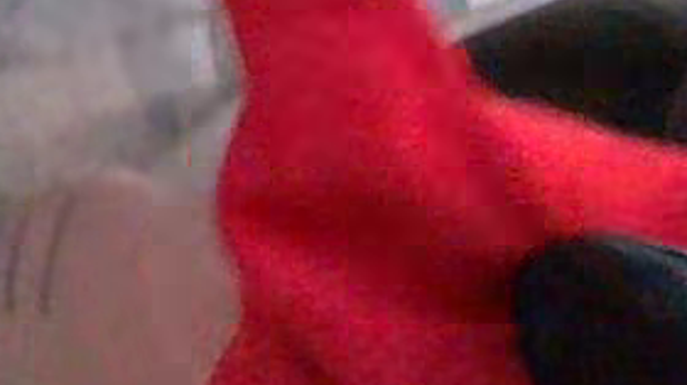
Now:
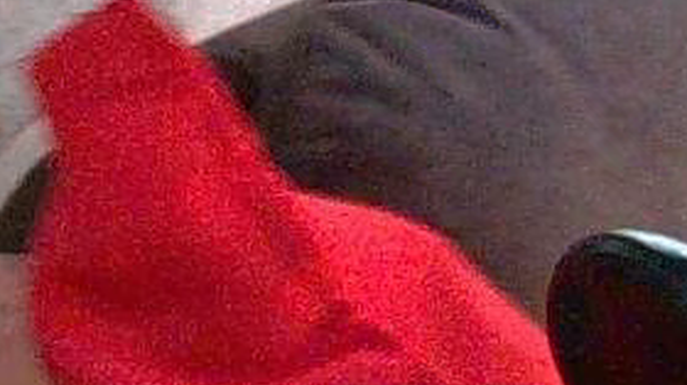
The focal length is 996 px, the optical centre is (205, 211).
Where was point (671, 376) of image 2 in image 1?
on the gripper
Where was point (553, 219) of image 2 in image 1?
out of view
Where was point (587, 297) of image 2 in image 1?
on the gripper
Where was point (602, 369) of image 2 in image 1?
on the gripper
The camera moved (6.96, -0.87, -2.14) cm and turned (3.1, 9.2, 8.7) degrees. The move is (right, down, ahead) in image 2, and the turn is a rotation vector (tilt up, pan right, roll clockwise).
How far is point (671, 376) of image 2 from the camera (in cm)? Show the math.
Same point in image 1: it moves with the camera, so can't triangulate
Depth: about 8.3 cm
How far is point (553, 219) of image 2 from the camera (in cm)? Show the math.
Same point in image 1: out of view, so can't triangulate
Depth: about 30.1 cm
